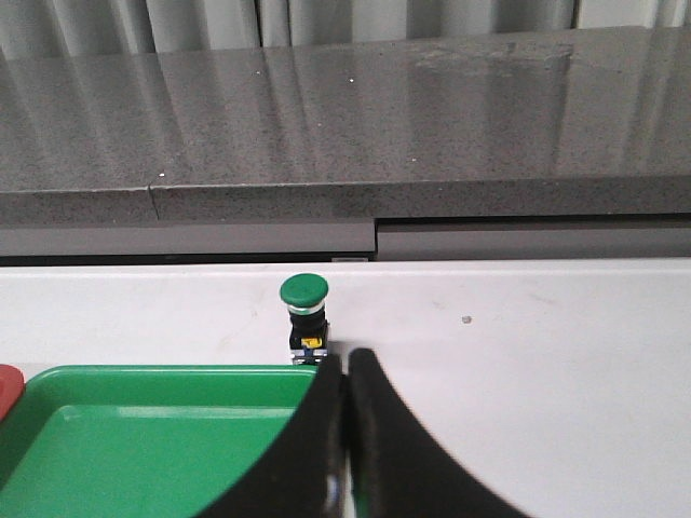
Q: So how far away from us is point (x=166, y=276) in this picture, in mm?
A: 573
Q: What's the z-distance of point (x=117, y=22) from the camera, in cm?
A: 112.1
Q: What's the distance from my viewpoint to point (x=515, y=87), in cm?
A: 71.4
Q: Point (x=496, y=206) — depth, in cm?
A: 50.8
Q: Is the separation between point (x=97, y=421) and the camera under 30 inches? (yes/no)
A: yes
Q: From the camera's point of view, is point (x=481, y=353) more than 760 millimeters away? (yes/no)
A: no
